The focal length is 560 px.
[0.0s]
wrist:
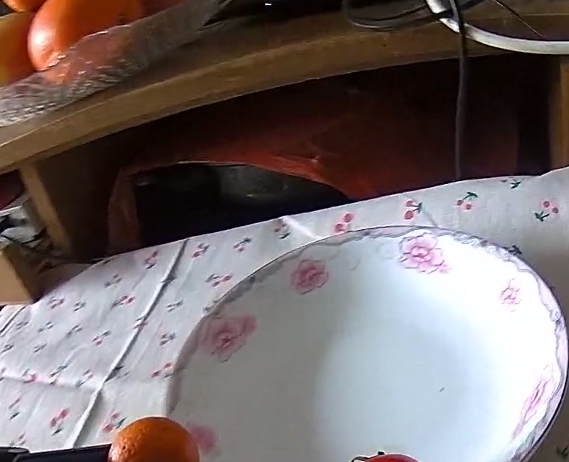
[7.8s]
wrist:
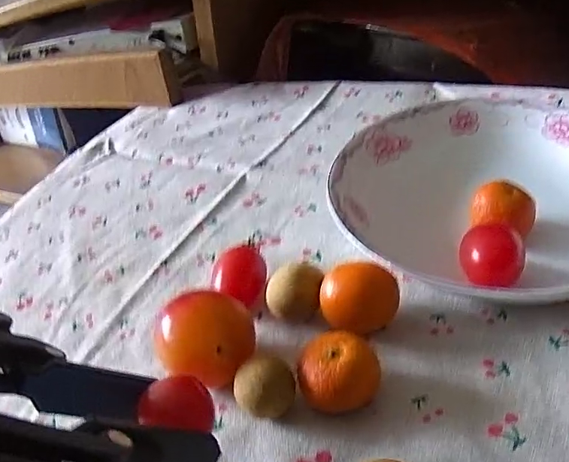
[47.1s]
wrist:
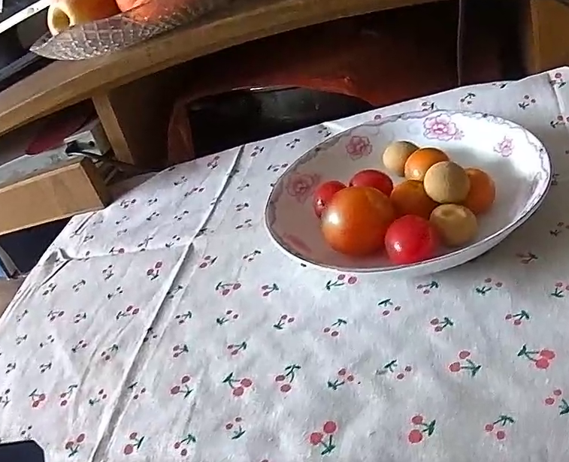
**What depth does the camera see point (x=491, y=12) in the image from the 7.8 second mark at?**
17.1 inches

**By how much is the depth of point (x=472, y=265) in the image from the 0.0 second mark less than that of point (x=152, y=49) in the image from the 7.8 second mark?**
8.2 inches

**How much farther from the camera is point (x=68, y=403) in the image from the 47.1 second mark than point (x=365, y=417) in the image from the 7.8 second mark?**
4.7 inches

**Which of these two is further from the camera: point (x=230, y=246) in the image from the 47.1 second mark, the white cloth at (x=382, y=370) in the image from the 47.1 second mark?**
Point (x=230, y=246) in the image from the 47.1 second mark

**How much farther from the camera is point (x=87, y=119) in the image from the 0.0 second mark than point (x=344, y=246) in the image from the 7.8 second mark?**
2.7 inches

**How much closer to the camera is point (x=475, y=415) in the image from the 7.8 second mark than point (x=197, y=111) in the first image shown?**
12.3 inches

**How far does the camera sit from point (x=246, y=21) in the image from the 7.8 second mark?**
19.8 inches

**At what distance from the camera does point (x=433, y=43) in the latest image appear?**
21.9 inches

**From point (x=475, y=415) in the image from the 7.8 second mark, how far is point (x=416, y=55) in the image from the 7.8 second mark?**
14.4 inches

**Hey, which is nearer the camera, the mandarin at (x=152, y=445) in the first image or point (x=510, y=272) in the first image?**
The mandarin at (x=152, y=445) in the first image

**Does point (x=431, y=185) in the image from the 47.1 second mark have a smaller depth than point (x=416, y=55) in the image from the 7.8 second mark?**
Yep

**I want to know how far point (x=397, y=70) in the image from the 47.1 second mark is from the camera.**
20.4 inches

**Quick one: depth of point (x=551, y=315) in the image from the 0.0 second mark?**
8.2 inches

